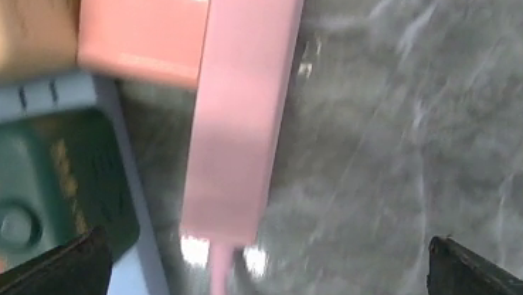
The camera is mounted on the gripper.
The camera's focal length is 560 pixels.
Q1. If the salmon plug started tipping sideways toward the pink power strip seen at (264,36), which side of the salmon plug, left or right as the camera sees it, would need a brace?
A1. right

Q2. In the camera's view, which way, right or left, should the blue strip seen at (129,291) be pushed to move it toward the gripper?
A2. right

Q3. Sweeping upward from the bottom border of the picture, would the pink power strip seen at (264,36) be reached before the blue strip seen at (129,291)?
A3. no

Q4. Does moving the blue strip seen at (129,291) to the image centre require increasing its x-coordinate?
A4. yes

Q5. Nudge the pink power strip seen at (264,36) a little rightward in the picture: are the salmon plug and the pink power strip seen at (264,36) then further apart or closer together?
A5. further apart

Q6. If the image is revealed gradually from the bottom up, which of the salmon plug or the blue strip seen at (129,291) appears first?
A6. the blue strip

